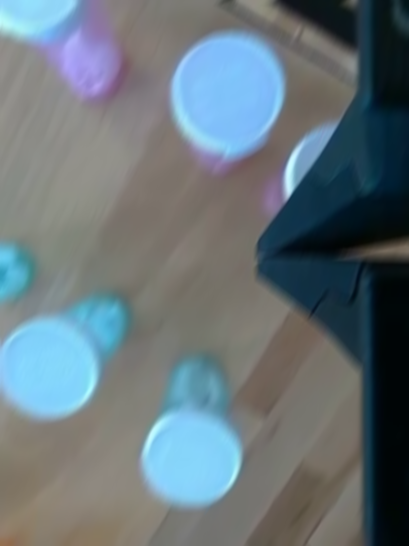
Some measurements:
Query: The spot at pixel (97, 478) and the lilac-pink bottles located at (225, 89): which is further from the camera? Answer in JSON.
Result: {"answer": "spot at pixel (97, 478)"}
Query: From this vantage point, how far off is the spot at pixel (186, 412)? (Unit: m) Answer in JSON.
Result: {"answer_m": 0.110}
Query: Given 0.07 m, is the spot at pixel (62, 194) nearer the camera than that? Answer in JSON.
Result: {"answer": false}
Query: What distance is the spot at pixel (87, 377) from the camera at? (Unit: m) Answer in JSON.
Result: {"answer_m": 0.107}
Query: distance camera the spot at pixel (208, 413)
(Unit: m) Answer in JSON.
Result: {"answer_m": 0.111}
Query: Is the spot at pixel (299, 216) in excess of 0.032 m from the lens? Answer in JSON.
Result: {"answer": true}
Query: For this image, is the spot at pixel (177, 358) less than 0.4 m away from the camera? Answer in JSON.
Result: {"answer": true}
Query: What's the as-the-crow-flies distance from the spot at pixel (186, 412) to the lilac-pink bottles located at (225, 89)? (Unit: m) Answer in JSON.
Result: {"answer_m": 0.082}
